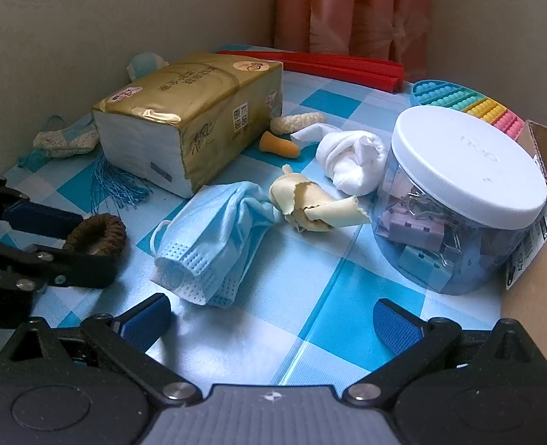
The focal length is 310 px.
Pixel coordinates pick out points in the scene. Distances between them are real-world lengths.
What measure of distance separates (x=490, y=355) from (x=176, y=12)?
492mm

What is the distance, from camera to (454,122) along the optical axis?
16.1cm

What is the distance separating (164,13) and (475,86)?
991 mm

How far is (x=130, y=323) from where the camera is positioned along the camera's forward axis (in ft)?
0.320

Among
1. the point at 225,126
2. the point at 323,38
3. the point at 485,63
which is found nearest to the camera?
the point at 225,126

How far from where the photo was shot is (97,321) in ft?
0.266

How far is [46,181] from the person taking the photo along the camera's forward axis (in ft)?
0.737

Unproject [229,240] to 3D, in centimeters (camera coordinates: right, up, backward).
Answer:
(-2.1, -0.9, -14.9)

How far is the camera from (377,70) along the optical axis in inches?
14.30

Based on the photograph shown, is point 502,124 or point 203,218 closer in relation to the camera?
point 203,218

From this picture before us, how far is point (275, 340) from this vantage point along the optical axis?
0.143 m

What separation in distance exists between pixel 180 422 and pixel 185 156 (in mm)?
160

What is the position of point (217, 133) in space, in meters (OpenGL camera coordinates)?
(-0.038, 0.060, -0.203)

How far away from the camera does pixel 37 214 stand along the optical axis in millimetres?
147

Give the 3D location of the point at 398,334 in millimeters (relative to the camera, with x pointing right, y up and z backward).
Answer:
(48, -43, -109)

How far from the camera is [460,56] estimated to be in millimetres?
806

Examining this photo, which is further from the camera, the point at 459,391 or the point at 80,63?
the point at 80,63

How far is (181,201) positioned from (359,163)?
12.1cm

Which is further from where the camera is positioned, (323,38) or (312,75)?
(323,38)

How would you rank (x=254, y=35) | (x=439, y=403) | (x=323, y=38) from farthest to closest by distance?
(x=254, y=35) → (x=323, y=38) → (x=439, y=403)

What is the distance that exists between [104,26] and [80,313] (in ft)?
1.069

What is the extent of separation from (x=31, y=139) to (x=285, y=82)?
311 mm

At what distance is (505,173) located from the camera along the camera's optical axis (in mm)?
129
